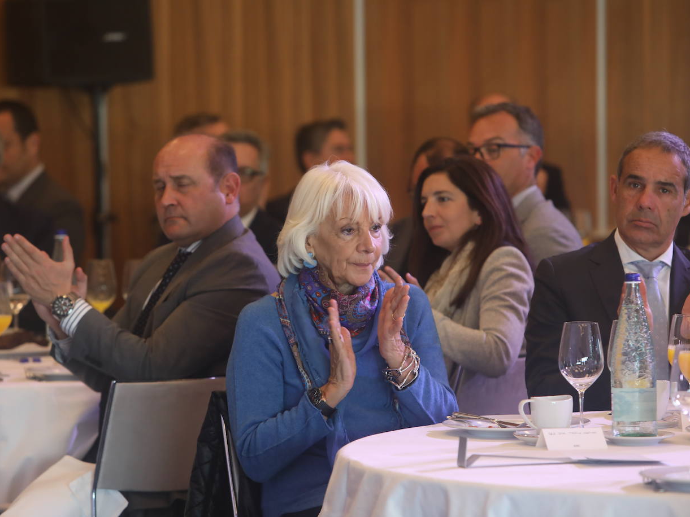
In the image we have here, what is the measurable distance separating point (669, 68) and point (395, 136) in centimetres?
213

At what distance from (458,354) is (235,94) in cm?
853

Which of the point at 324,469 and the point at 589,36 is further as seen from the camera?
the point at 589,36

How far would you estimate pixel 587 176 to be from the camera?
15.9 m

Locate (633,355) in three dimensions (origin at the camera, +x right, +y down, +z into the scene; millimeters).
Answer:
(588, 197, 4266)

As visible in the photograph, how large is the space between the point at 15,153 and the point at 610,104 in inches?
198

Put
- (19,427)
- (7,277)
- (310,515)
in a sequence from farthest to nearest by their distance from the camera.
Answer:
(7,277), (19,427), (310,515)

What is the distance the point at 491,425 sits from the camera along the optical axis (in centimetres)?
447

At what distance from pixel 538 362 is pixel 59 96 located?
8.87 m

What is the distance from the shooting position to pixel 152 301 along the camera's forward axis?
22.7 ft

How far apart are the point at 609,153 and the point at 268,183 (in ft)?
10.1

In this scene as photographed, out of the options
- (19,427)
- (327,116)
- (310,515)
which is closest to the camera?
(310,515)

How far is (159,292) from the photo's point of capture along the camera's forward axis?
22.6ft

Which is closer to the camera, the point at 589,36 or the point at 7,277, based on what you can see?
the point at 7,277

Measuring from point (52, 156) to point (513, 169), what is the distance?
221 inches

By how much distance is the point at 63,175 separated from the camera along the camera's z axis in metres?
14.4

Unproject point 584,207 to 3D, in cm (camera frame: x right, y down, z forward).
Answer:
(183, -39, 1597)

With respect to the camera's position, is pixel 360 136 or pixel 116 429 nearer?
pixel 116 429

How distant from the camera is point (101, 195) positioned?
1434cm

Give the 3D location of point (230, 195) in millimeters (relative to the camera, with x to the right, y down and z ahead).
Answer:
(-387, -214, 7107)

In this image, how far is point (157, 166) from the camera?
7098 mm

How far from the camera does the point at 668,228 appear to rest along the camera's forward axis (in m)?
5.95

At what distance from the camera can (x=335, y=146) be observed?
1397cm
